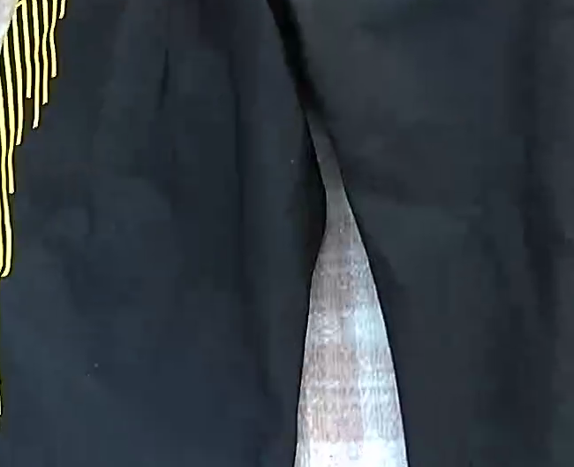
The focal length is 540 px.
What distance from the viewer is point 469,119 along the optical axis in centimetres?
15.7

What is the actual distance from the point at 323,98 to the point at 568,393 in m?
0.117

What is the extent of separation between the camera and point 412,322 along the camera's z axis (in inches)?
5.76

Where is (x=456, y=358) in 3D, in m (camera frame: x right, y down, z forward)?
(0.046, 0.032, 0.139)

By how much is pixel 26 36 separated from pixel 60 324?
0.172 m

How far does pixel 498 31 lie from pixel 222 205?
0.109m

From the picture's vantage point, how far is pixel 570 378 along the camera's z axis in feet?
0.397

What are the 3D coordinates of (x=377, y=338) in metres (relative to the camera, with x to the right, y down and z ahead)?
(0.026, 0.030, 0.153)

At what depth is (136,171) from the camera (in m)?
0.206

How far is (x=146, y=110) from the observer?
0.692 ft

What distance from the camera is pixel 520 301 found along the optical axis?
13.6cm

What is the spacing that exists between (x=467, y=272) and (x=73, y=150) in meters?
0.174

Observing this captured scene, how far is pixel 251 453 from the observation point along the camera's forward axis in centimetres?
15.7

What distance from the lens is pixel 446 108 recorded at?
0.160 metres

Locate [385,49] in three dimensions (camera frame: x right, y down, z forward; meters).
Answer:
(0.032, -0.062, 0.172)

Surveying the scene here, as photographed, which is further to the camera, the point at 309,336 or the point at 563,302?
the point at 309,336

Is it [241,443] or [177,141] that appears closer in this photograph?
[241,443]

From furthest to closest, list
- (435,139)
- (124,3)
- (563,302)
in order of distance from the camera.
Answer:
(124,3) > (435,139) > (563,302)

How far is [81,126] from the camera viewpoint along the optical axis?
0.232 m

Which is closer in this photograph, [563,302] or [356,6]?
[563,302]

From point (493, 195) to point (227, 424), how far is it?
4.19 inches

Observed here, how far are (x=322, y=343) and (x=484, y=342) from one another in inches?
1.89

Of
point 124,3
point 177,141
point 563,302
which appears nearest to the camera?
point 563,302
